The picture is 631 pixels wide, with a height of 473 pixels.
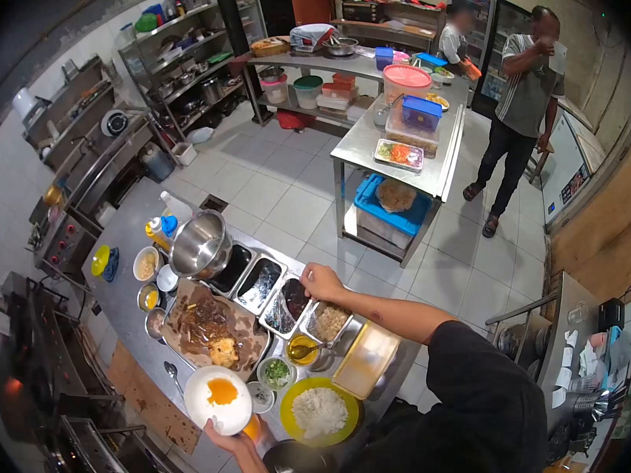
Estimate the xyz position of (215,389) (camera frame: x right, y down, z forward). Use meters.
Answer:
(-0.235, 0.363, 0.456)

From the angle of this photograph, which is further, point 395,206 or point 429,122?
point 395,206

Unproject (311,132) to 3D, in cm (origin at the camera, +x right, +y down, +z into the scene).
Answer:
(-3.7, -97.6, 212.8)

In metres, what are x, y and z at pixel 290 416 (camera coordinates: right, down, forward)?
(-0.068, 0.505, 0.542)

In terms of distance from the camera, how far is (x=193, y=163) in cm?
210.0

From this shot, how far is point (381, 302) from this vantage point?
0.445 m

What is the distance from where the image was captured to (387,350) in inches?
22.21

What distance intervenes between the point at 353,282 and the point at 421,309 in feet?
3.645

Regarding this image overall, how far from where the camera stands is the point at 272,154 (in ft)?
6.734

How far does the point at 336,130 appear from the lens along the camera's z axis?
214.1cm

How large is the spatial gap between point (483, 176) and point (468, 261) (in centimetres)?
68.2

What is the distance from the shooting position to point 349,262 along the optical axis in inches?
61.89

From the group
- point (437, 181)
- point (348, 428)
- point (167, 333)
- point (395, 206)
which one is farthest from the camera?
point (395, 206)

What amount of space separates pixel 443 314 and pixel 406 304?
0.076 metres

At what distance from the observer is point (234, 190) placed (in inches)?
75.38

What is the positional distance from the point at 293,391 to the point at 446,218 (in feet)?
5.042

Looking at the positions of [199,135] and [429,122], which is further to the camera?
[199,135]

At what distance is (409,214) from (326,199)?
27.11 inches

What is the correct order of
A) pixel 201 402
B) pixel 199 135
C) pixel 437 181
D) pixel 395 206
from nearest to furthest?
1. pixel 201 402
2. pixel 437 181
3. pixel 395 206
4. pixel 199 135

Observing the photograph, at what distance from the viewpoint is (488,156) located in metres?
1.326

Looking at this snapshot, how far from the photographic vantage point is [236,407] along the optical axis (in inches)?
17.07

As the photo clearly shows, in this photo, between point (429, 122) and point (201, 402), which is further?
point (429, 122)

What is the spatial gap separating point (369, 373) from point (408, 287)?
3.319 feet
